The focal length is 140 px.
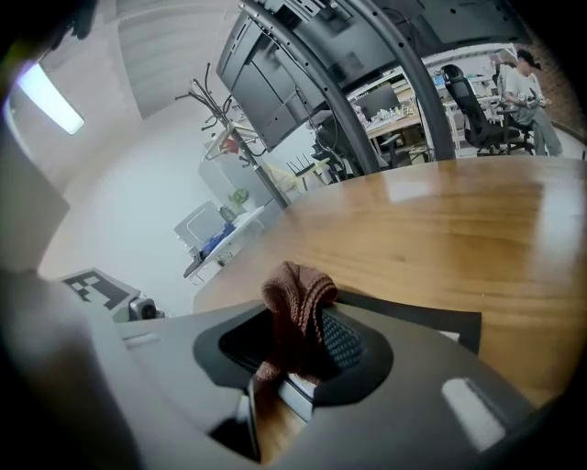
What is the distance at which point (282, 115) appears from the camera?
48.4cm

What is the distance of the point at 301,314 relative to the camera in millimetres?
86

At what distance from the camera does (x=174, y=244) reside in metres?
1.431

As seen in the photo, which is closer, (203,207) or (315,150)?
(203,207)

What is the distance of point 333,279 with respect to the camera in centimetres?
16.4

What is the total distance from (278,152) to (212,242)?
6.065 feet

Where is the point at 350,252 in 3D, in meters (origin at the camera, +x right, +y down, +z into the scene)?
(0.076, 0.026, 0.181)

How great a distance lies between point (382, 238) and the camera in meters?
0.167

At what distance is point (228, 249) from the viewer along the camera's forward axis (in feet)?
2.835

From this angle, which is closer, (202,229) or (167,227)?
(202,229)

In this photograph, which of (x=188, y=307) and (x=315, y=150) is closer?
(x=188, y=307)

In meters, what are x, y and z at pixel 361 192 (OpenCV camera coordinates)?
(0.156, -0.096, 0.299)

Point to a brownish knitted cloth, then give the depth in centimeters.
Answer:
(296, 302), 8.8 centimeters

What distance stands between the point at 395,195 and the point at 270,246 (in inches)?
11.83

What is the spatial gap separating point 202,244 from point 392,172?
1030mm

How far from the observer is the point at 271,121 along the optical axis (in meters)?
0.540

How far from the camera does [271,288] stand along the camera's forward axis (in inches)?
3.58

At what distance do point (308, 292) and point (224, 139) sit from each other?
31.73 inches
